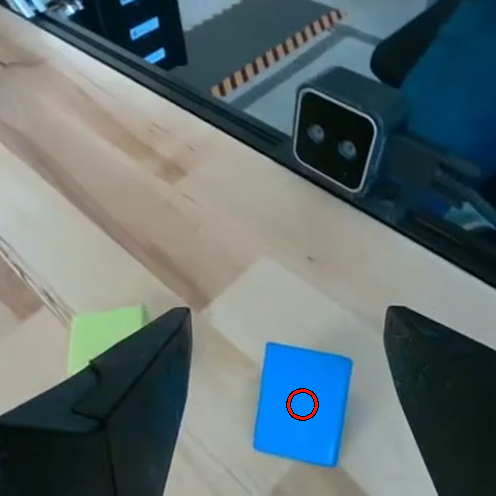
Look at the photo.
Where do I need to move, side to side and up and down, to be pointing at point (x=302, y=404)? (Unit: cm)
Right 0.6 cm, down 4.4 cm
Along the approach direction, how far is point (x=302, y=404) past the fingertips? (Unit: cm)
About 2.7 cm
